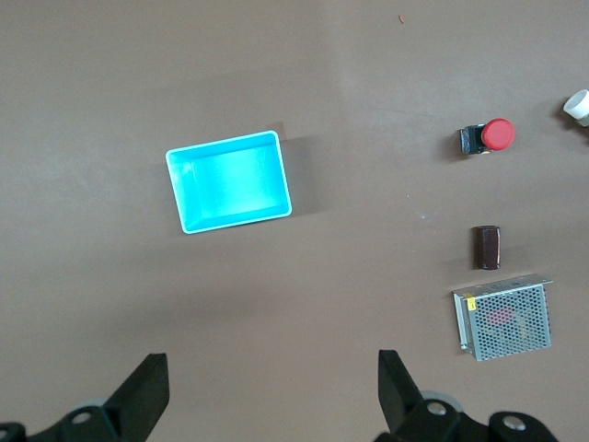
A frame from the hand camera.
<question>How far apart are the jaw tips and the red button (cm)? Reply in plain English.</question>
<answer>The separation between the fingertips and the red button measures 41.4 cm.</answer>
